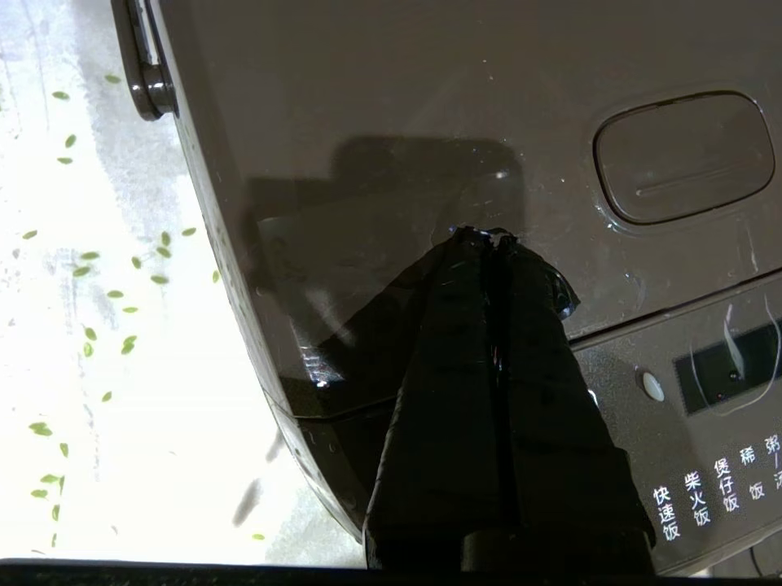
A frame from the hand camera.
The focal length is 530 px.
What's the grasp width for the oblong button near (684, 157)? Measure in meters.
roughly 0.031 meters
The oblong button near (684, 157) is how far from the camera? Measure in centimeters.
roughly 14.0 centimeters
